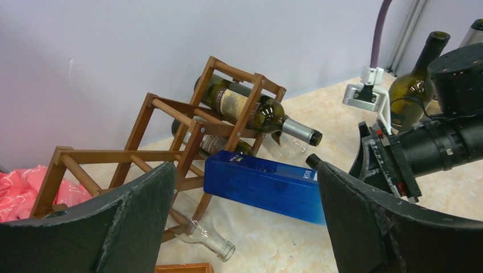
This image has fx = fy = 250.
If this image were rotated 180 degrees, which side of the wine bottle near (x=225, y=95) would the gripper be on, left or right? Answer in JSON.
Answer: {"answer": "left"}
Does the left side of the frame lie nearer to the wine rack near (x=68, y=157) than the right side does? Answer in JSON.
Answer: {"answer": "yes"}
